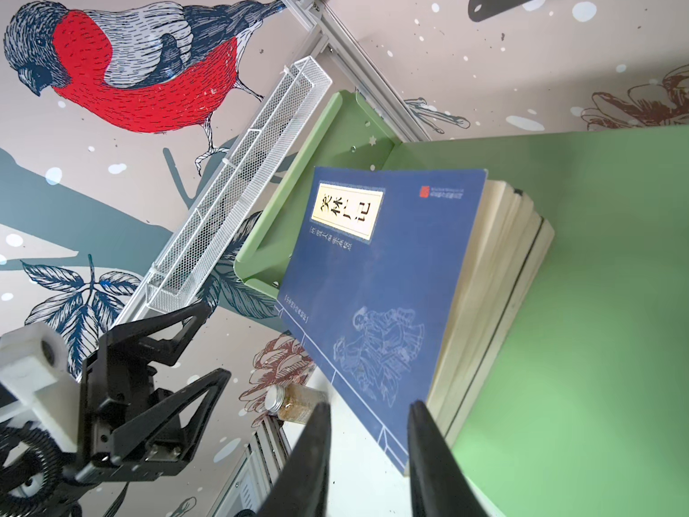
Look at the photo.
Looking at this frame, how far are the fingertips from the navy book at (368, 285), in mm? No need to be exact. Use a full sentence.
From the fingertips, the distance to the navy book comes to 93 mm.
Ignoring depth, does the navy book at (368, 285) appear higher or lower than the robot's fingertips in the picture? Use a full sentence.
In the picture, the navy book at (368, 285) appears higher than the robot's fingertips.
